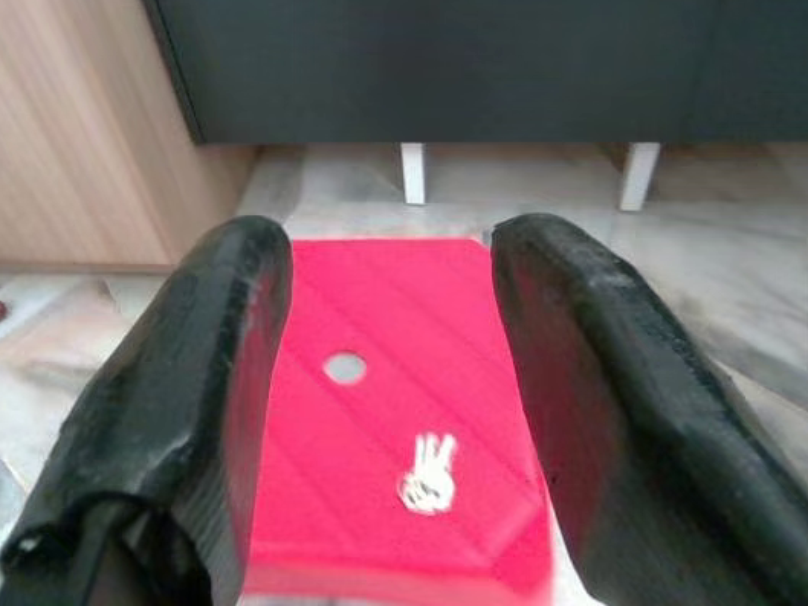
(1) Before I go further, how long is the keys @ (428, 473)?
Solution: 5.0 cm.
(2) In the real world, how wide is the keys @ (428, 473)?
Solution: 2.7 cm.
(3) How far is the stool @ (368, 293) from me, looking through this camera?
Solution: 48.9 cm.
